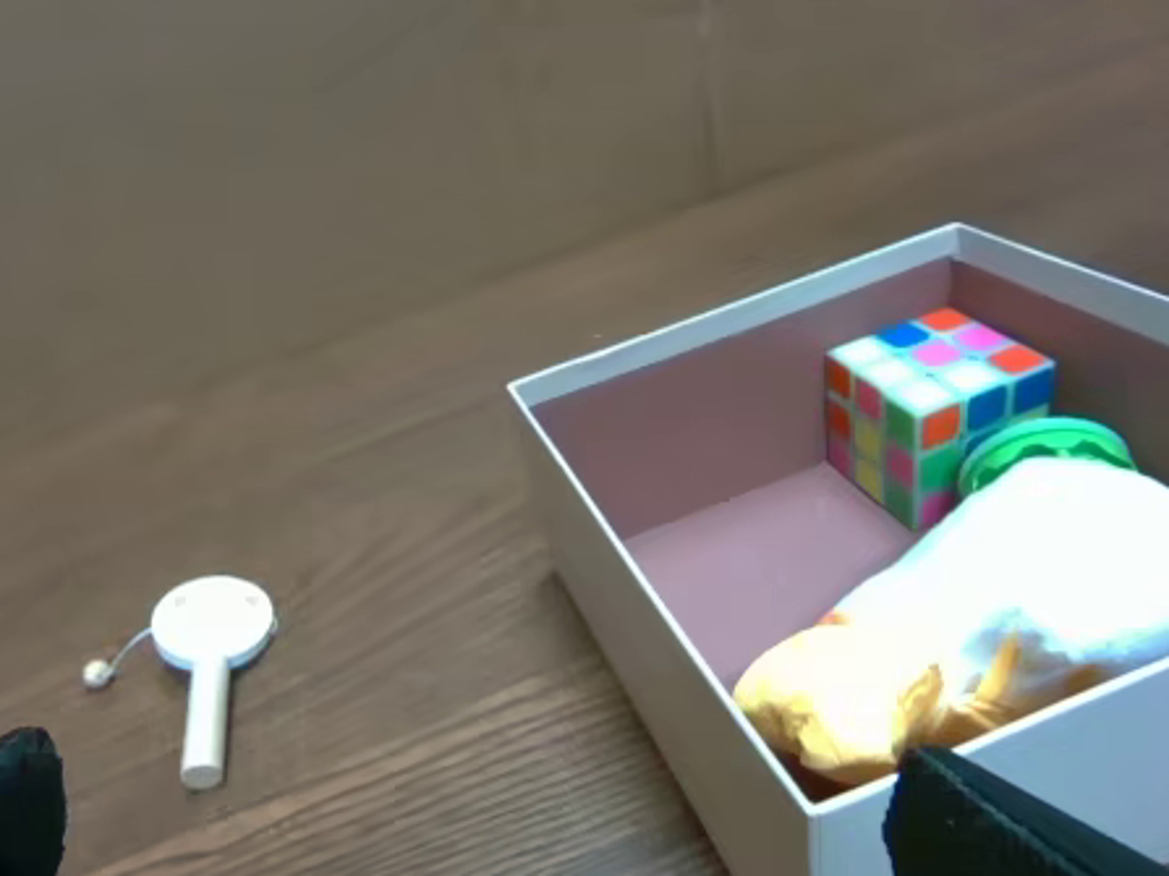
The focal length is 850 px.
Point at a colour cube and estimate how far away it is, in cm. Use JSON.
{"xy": [934, 380], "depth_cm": 30.7}
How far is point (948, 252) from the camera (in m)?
0.33
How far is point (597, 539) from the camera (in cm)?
23.8
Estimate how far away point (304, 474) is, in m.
0.47
